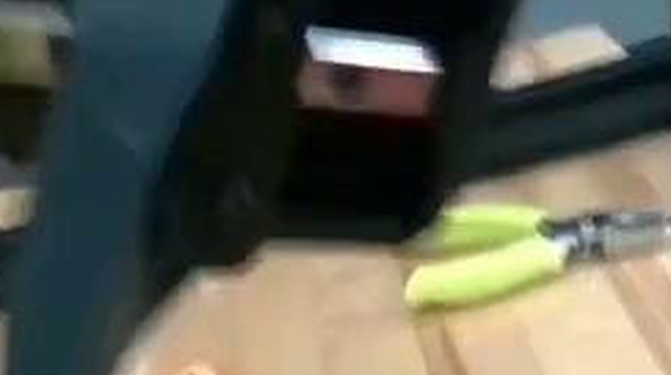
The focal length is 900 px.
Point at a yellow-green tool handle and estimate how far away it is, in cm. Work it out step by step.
Position in the image: (468, 282)
Endpoints: (405, 296), (563, 256)
Size in pixels = √((563 − 405)² + (296 − 256)²) = 163 px
Physical size ≈ 8.0 cm
Distance from the camera = focal length × physical size / size in pixels = 900 × 8.0 / 163 = 44.2 cm
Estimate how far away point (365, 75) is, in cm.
12.7
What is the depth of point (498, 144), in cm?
52.7
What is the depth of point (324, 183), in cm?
13.8
